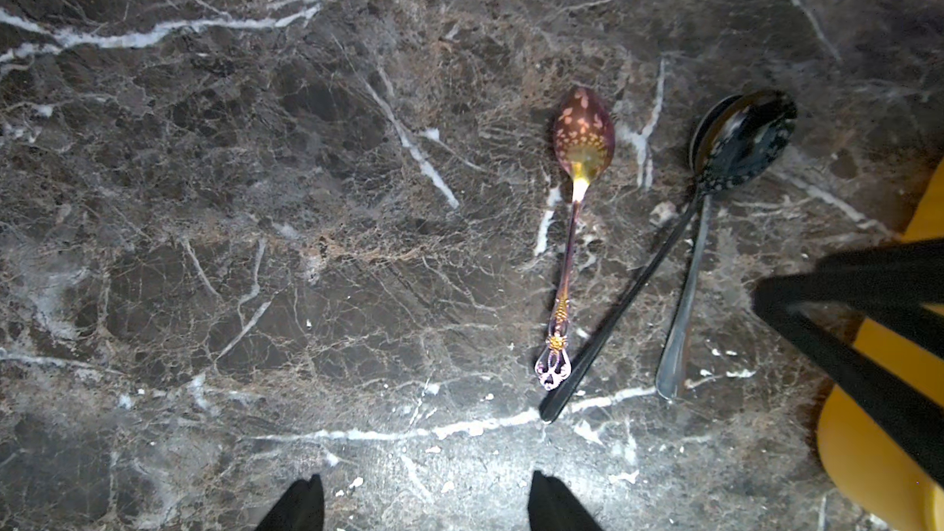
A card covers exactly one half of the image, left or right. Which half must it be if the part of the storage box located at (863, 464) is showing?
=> left
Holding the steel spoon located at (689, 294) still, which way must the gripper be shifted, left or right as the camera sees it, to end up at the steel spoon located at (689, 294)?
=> right
